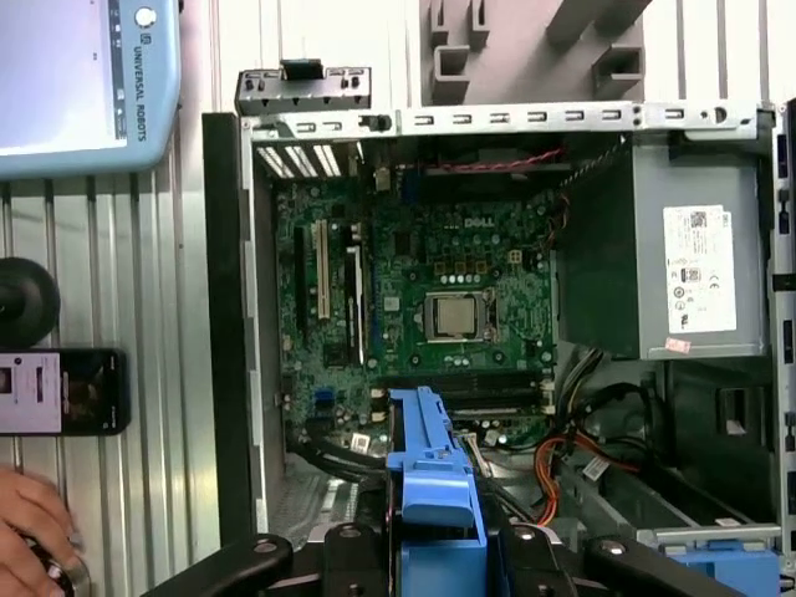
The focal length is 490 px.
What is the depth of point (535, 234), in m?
0.44
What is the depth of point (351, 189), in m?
0.44
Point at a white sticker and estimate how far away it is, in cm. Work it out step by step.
Pixel: (698, 230)
Edges: (696, 207), (703, 331)
Size in the image = √((703 − 696)² + (331 − 207)²) = 124 px
True size ≈ 7.7 cm
Depth = focal length × true size ÷ size in the image = 490 × 7.7 ÷ 124 = 30.4 cm
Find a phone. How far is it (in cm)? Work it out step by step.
Pixel: (67, 391)
Edges: (65, 350), (65, 434)
Size in the image = 434 − 350 = 84 px
True size ≈ 7.7 cm
Depth = focal length × true size ÷ size in the image = 490 × 7.7 ÷ 84 = 44.9 cm
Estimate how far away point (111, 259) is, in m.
0.45
